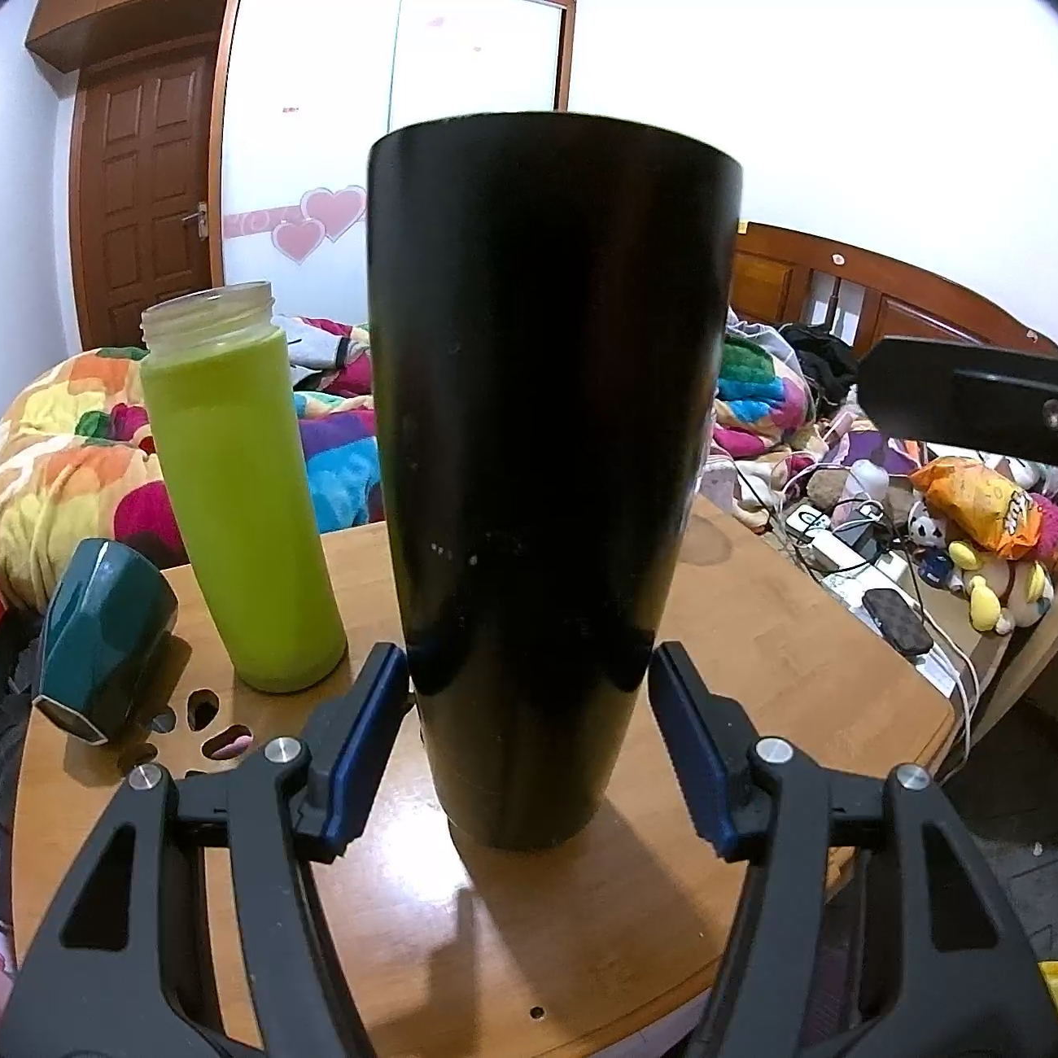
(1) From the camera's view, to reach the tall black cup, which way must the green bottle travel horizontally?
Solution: right
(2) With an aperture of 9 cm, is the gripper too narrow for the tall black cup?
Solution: no
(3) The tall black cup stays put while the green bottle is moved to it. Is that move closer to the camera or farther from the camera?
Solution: closer
